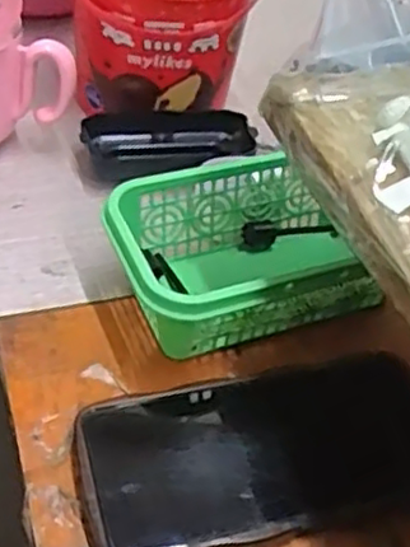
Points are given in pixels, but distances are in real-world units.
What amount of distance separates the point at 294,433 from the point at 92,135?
0.797 ft

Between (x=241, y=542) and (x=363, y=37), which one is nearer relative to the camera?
(x=241, y=542)

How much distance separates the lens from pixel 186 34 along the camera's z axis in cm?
48.4

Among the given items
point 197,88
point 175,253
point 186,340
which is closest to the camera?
point 186,340

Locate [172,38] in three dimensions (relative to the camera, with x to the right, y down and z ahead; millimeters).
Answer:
(-20, -144, 483)

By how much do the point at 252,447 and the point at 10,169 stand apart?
0.25 meters

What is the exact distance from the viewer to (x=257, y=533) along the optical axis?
0.34 metres

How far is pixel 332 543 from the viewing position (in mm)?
347

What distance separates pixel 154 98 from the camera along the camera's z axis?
1.707 feet

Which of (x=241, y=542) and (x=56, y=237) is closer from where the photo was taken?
(x=241, y=542)

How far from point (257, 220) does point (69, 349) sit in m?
0.13

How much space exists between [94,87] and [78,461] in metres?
0.27

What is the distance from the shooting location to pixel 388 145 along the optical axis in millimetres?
311

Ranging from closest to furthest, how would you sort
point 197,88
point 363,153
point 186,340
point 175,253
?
1. point 363,153
2. point 186,340
3. point 175,253
4. point 197,88

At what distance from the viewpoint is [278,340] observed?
16.64 inches

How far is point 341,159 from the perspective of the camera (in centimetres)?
31.2

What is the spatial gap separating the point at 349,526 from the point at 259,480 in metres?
0.04

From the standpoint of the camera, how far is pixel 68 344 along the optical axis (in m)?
0.41

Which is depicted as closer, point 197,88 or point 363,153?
point 363,153

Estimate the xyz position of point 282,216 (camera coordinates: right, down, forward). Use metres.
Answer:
(0.045, -0.034, 0.469)

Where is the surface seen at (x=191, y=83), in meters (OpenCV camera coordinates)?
(-0.009, -0.124, 0.515)

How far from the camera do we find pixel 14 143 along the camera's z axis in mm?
525

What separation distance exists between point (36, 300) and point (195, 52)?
0.19 meters
